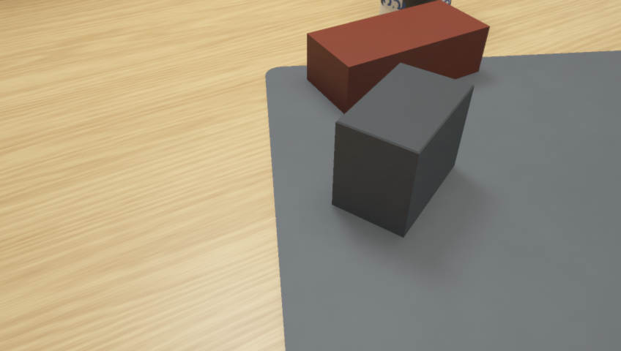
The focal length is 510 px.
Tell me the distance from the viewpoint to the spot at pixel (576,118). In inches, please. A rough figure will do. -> It's 15 inches away.
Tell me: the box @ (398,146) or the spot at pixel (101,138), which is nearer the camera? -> The box @ (398,146).
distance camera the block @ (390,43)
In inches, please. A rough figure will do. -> Maybe 15 inches.
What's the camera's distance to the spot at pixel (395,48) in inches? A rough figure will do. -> Somewhere near 15 inches.
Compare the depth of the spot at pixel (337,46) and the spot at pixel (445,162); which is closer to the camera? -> The spot at pixel (445,162) sits closer.
